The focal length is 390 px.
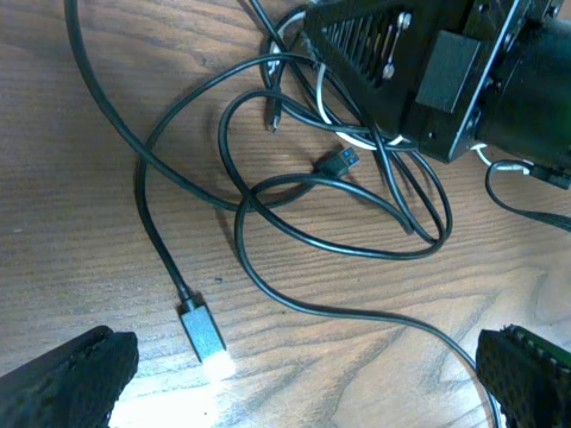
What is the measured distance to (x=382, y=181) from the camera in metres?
0.286

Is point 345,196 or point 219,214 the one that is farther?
point 345,196

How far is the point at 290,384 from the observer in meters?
0.225

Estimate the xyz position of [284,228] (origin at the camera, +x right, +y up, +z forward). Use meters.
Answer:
(0.000, -0.009, 0.229)

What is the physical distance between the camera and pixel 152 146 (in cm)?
21.2

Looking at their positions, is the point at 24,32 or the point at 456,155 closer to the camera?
the point at 456,155

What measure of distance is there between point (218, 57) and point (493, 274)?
0.927 feet

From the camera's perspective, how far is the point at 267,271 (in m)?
0.231

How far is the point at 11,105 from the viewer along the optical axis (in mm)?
186

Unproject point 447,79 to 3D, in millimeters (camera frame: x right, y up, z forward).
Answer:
(60, 50, 140)

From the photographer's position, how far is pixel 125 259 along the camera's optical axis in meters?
0.197

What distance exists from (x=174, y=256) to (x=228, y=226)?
35 mm

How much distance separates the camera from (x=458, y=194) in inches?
12.76

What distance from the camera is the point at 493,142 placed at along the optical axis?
155mm

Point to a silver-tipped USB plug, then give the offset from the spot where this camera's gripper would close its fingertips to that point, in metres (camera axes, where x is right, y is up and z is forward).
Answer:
[202, 331], offset (-0.048, -0.028, 0.110)

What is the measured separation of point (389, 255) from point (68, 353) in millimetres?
216

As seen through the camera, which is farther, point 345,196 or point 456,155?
point 345,196

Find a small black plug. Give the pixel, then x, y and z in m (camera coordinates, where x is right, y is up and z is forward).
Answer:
(339, 161), at (0.038, 0.036, 0.264)

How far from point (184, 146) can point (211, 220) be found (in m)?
0.044
